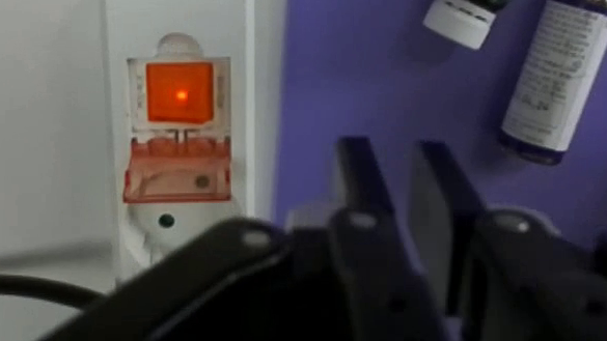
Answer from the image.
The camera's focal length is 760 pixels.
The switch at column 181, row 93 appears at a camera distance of 9.6 inches.
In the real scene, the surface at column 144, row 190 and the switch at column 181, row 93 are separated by 1.4 inches, point to point.
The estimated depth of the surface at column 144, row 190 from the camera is 9.9 inches.
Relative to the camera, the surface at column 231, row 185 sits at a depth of 10.3 inches.
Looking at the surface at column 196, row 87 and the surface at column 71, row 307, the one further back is the surface at column 71, row 307.
